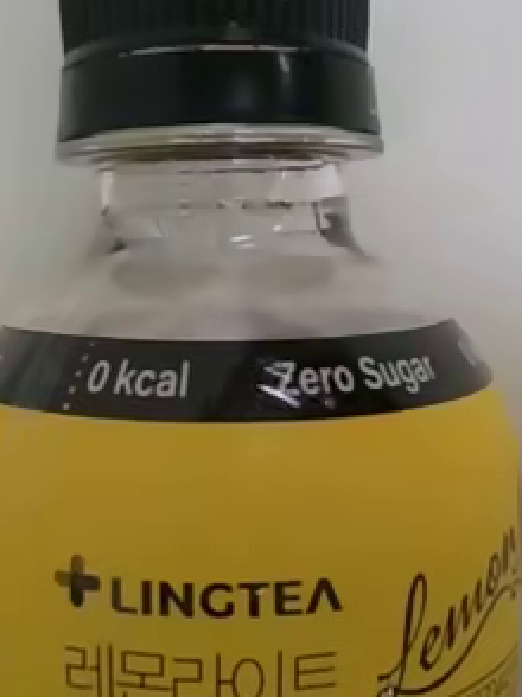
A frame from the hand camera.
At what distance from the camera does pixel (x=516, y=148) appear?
Approx. 13.0 cm
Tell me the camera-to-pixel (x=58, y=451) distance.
Approx. 8.8 cm
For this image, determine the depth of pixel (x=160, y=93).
Approx. 9.7 cm
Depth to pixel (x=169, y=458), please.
Approx. 8.5 cm
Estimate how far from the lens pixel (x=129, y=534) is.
Approx. 8.4 cm
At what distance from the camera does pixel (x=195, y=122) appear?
Approx. 9.7 cm
